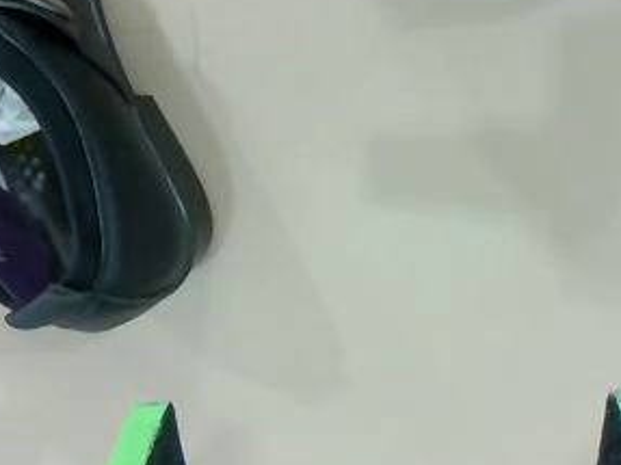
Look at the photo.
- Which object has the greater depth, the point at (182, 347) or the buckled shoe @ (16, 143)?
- the point at (182, 347)
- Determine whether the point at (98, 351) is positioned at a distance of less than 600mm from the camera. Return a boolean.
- true
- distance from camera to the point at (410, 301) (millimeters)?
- about 318mm
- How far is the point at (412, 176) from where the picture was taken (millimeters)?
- about 306mm
